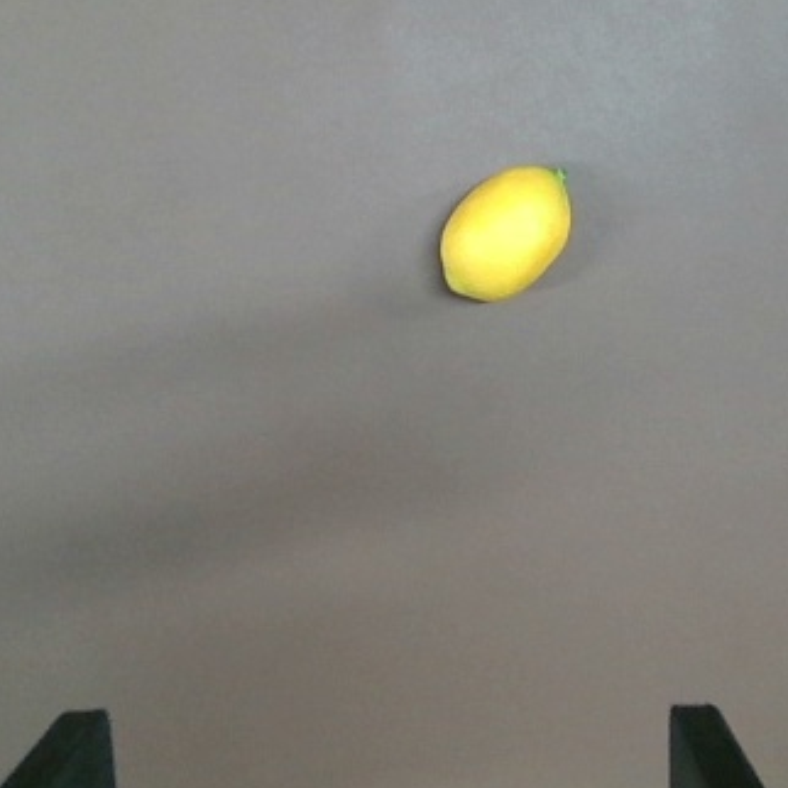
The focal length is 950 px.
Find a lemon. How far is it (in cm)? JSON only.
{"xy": [507, 231], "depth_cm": 53.0}
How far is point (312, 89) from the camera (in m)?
0.567
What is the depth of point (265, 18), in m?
0.559
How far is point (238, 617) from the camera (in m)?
0.631
